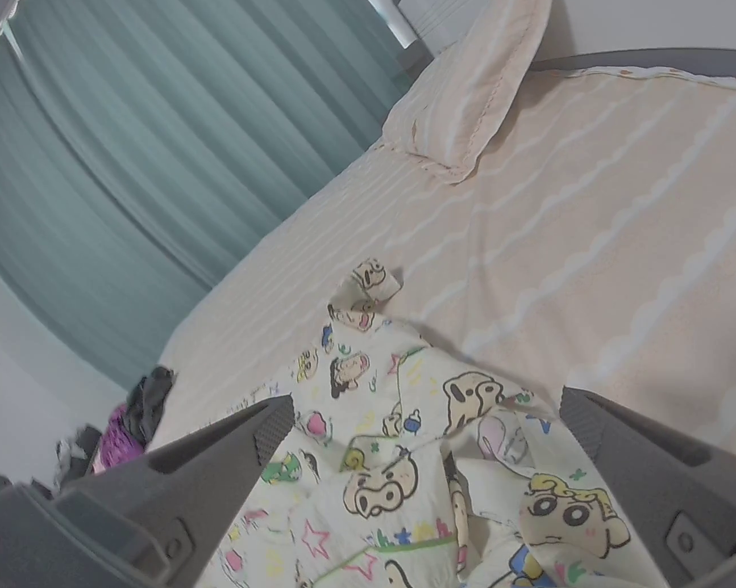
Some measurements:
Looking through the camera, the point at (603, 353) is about 5.9 inches away.
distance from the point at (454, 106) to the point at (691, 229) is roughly 16.4 inches
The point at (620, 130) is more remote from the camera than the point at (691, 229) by 4.0 inches.
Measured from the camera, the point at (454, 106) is 16.7 inches away.
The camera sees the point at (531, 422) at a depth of 6.0 inches.
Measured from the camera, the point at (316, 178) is 60.7 inches away.
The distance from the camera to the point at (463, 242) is 12.6 inches.
